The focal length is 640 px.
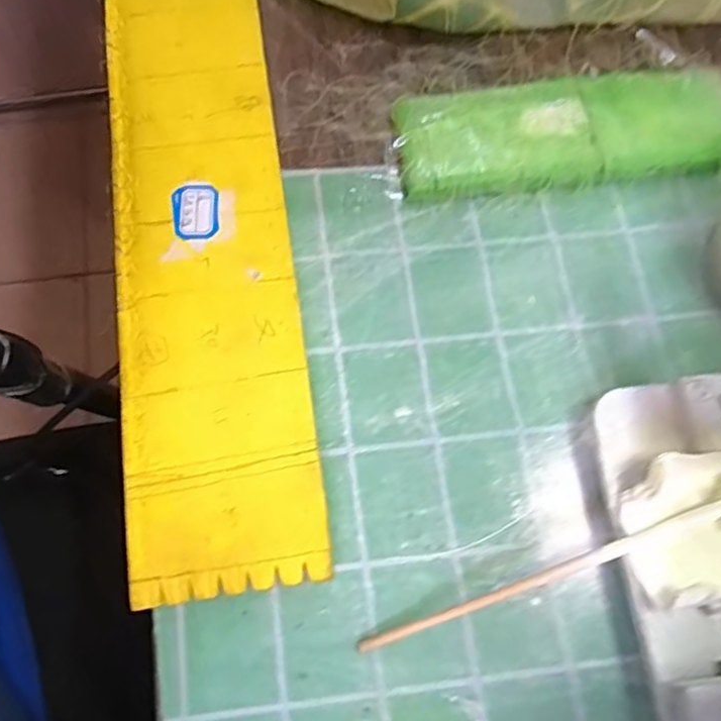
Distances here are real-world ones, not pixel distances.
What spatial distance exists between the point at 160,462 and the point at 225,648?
0.079 m

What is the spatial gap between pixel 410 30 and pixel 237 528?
0.282 m

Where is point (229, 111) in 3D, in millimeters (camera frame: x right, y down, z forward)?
(-66, -126, 317)

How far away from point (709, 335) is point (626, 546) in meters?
0.120

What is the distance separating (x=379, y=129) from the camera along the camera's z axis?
33.0 cm

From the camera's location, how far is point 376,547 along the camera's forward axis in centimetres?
27.4

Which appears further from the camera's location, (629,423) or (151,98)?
(151,98)

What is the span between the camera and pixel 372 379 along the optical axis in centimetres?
29.5

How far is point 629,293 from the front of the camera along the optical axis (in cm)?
31.9

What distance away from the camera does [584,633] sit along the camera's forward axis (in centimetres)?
27.1

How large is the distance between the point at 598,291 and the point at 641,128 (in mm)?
92

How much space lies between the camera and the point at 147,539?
0.840 ft

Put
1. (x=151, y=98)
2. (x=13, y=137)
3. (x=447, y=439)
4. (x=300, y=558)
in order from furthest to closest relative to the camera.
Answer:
(x=13, y=137)
(x=151, y=98)
(x=447, y=439)
(x=300, y=558)

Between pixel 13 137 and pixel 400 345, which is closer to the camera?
pixel 400 345

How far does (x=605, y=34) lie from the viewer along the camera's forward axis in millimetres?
363

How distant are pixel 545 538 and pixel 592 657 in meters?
0.048

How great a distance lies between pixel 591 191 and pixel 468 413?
136mm

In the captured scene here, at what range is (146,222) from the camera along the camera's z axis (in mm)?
297

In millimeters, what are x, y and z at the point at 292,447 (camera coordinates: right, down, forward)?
(-29, 37, 270)

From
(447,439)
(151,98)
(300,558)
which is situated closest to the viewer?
(300,558)

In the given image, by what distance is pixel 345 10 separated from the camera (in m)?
0.358

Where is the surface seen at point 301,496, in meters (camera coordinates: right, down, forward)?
(-0.025, 0.056, 0.264)
